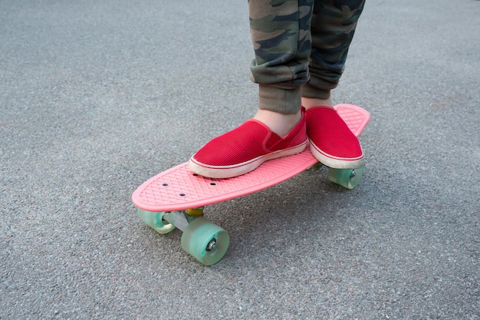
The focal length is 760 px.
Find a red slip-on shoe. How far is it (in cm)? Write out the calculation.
Position in the image: (247, 150)
Edge pixels: (189, 166), (305, 133)
Size in pixels = sqrt((305 - 189)^2 + (166 - 133)^2) = 121 px
Physical size ≈ 18.3 cm
Distance = focal length * physical size / size in pixels = 760 * 18.3 / 121 = 114.9 cm
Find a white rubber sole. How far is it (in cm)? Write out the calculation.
Position in the image: (242, 166)
Edge pixels: (192, 170), (305, 147)
Size in pixels = sqrt((305 - 192)^2 + (170 - 147)^2) = 115 px
Physical size ≈ 17.2 cm
Distance = focal length * physical size / size in pixels = 760 * 17.2 / 115 = 113.7 cm
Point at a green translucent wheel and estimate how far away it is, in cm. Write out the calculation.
Position in the image: (205, 241)
Edge pixels: (186, 227), (224, 255)
Size in pixels = sqrt((224 - 186)^2 + (255 - 227)^2) = 47 px
Physical size ≈ 6.6 cm
Distance = focal length * physical size / size in pixels = 760 * 6.6 / 47 = 106.7 cm
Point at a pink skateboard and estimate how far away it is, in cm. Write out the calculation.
Position in the image: (201, 192)
Edge pixels: (148, 224), (369, 118)
Size in pixels = sqrt((369 - 148)^2 + (224 - 118)^2) = 245 px
Physical size ≈ 35.7 cm
Distance = focal length * physical size / size in pixels = 760 * 35.7 / 245 = 110.7 cm
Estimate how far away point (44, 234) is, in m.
1.130
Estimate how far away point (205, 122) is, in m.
1.522
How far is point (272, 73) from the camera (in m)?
1.122
